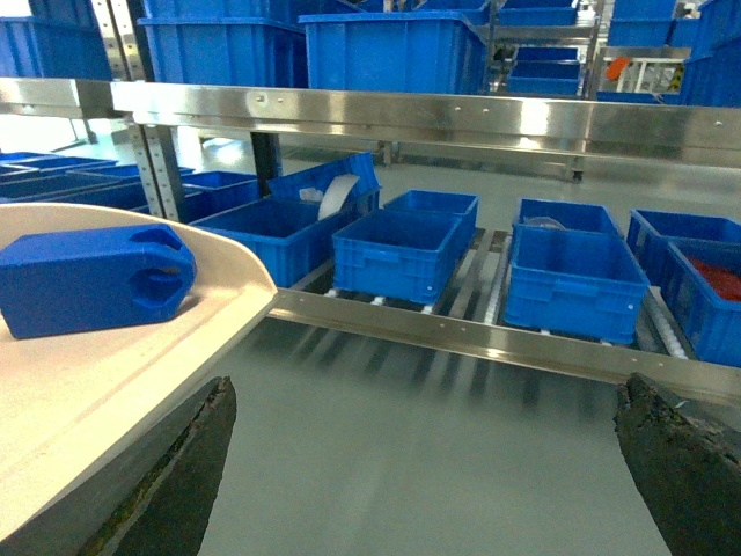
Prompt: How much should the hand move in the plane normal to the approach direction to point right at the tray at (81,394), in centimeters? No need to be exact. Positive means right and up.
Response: (-15, -8)

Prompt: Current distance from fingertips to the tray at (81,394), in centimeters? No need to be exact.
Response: 19

